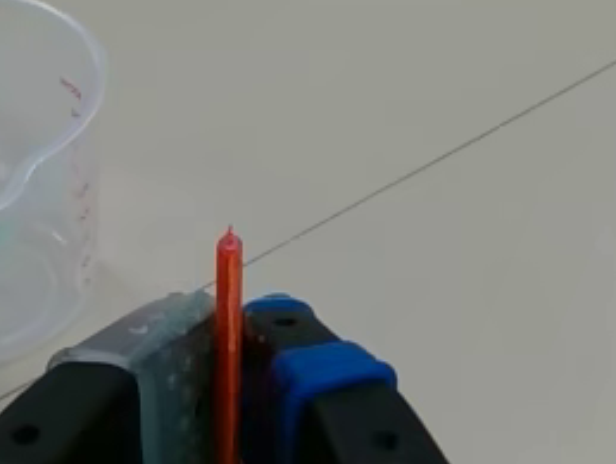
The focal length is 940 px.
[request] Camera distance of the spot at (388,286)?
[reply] ~13.3 inches
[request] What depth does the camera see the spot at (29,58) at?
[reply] ~11.5 inches
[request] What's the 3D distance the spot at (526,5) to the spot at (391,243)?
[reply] ~6.7 inches
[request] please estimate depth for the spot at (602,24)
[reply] ~17.8 inches
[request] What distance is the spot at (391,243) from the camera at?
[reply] ~13.8 inches
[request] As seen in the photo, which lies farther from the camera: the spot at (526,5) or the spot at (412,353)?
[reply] the spot at (526,5)
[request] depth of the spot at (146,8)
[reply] ~16.5 inches
